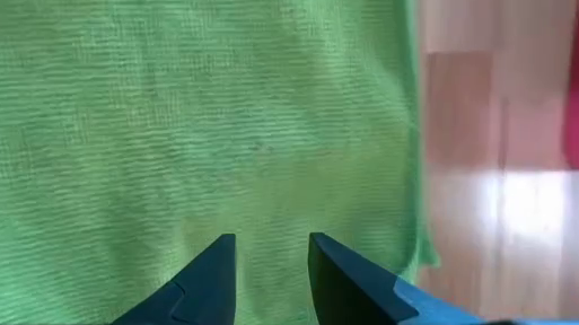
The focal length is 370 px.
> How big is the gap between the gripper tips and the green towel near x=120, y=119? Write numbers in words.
seven centimetres
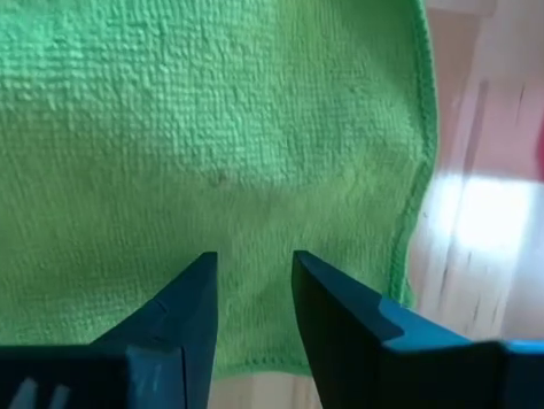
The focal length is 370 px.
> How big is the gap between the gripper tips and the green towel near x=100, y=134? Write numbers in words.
six centimetres
